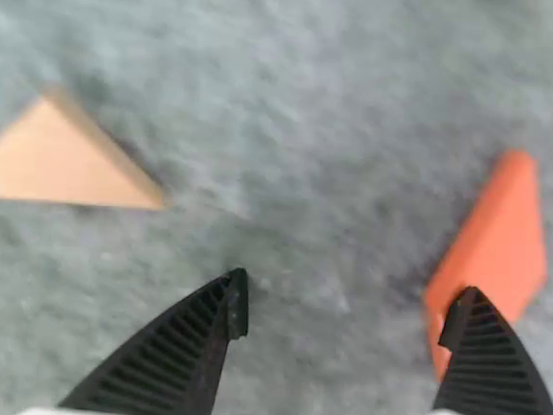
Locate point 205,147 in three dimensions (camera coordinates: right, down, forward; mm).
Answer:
(-18, -15, 110)

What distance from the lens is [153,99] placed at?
4.14 inches

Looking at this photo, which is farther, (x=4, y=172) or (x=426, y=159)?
(x=426, y=159)

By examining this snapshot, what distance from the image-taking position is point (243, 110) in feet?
0.36

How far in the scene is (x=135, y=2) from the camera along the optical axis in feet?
0.33

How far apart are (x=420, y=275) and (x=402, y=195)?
0.03 meters

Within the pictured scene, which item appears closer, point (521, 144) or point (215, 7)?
point (215, 7)

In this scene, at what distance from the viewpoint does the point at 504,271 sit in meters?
0.12

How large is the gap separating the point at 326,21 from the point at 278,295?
0.243ft

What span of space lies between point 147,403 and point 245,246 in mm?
49

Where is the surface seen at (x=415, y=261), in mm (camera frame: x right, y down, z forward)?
(41, 16, 129)

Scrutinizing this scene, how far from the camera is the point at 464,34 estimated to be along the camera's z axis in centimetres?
11.3

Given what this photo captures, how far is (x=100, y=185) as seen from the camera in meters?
0.10

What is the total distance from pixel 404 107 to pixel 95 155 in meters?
0.08

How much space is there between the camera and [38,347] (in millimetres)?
117

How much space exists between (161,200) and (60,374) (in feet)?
0.19

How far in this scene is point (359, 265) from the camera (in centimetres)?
12.6

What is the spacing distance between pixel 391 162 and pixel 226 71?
5.0cm

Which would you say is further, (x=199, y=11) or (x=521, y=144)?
(x=521, y=144)

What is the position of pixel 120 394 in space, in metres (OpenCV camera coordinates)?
(-0.029, 0.035, 0.081)

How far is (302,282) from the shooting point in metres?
0.12
